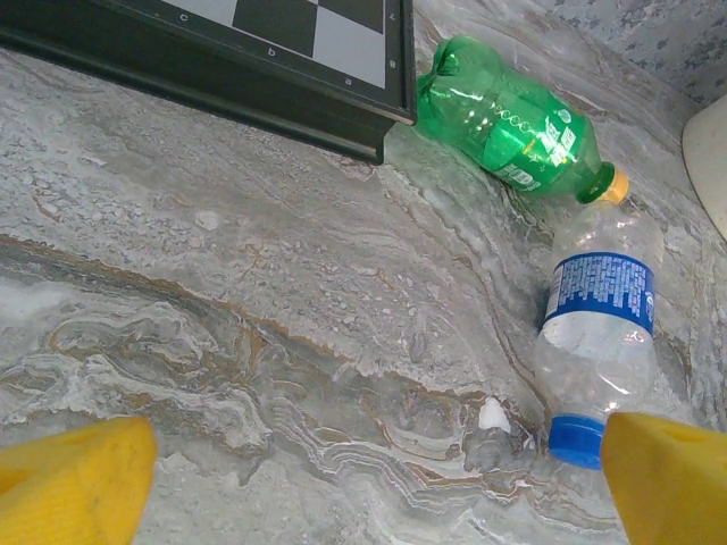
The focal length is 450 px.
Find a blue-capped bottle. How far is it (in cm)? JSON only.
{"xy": [600, 318], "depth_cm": 23.3}
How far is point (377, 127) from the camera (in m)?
0.245
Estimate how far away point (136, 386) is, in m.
0.171
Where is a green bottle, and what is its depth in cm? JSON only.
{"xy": [506, 119], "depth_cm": 26.0}
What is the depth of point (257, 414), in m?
0.187
